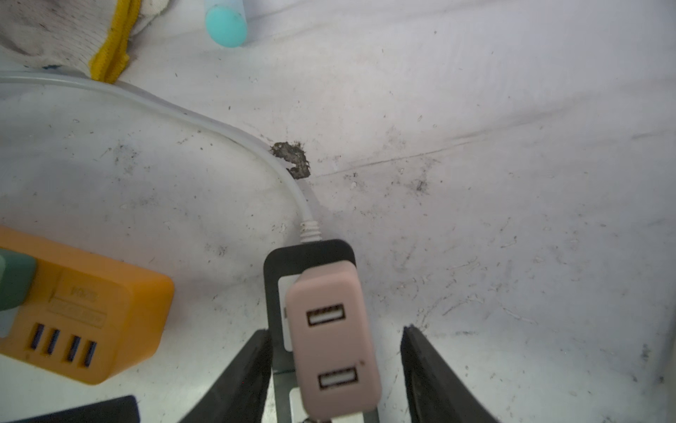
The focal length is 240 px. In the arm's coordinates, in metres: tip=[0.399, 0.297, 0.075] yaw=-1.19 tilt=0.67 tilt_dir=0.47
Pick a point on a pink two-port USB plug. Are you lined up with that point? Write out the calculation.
Pink two-port USB plug: pixel (330, 341)
Going straight down, the gripper lands at: (330, 340)
Error right in the picture ≈ 0.001 m
Error up in the picture ≈ 0.006 m
Picture right, in the arm's axes = (cos(yaw), sin(yaw)) = (cos(-1.19), sin(-1.19)) = (0.372, -0.928)
Picture up, in the arm's axes = (-sin(yaw), cos(yaw)) = (0.928, 0.372)
Move = error right × picture right + error up × picture up = 0.001 × (0.372, -0.928) + 0.006 × (0.928, 0.372) = (0.006, 0.001) m
Target = tip + move = (0.399, 0.297) + (0.006, 0.001) = (0.405, 0.298) m
Distance to move = √(0.006² + 0.001²) = 0.006 m
Lined up (within 0.02 m)? 0.006 < 0.02, so yes
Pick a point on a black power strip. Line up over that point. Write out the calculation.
Black power strip: pixel (303, 256)
Going straight down, the gripper lands at: (330, 340)
Error right in the picture ≈ -0.016 m
Error up in the picture ≈ 0.031 m
Picture right, in the arm's axes = (cos(yaw), sin(yaw)) = (cos(-1.19), sin(-1.19)) = (0.372, -0.928)
Picture up, in the arm's axes = (-sin(yaw), cos(yaw)) = (0.928, 0.372)
Move = error right × picture right + error up × picture up = -0.016 × (0.372, -0.928) + 0.031 × (0.928, 0.372) = (0.023, 0.026) m
Target = tip + move = (0.399, 0.297) + (0.023, 0.026) = (0.422, 0.323) m
Distance to move = √(0.023² + 0.026²) = 0.035 m
Already lined up (within 0.02 m)? 0.035 ≥ 0.02, so no
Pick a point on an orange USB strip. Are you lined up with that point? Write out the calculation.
Orange USB strip: pixel (83, 311)
Going straight down, the gripper lands at: (330, 340)
Error right in the picture ≈ -0.133 m
Error up in the picture ≈ 0.005 m
Picture right, in the arm's axes = (cos(yaw), sin(yaw)) = (cos(-1.19), sin(-1.19)) = (0.372, -0.928)
Picture up, in the arm's axes = (-sin(yaw), cos(yaw)) = (0.928, 0.372)
Move = error right × picture right + error up × picture up = -0.133 × (0.372, -0.928) + 0.005 × (0.928, 0.372) = (-0.045, 0.125) m
Target = tip + move = (0.399, 0.297) + (-0.045, 0.125) = (0.354, 0.422) m
Distance to move = √((-0.045)² + 0.125²) = 0.133 m
Lined up (within 0.02 m)? 0.133 ≥ 0.02, so no
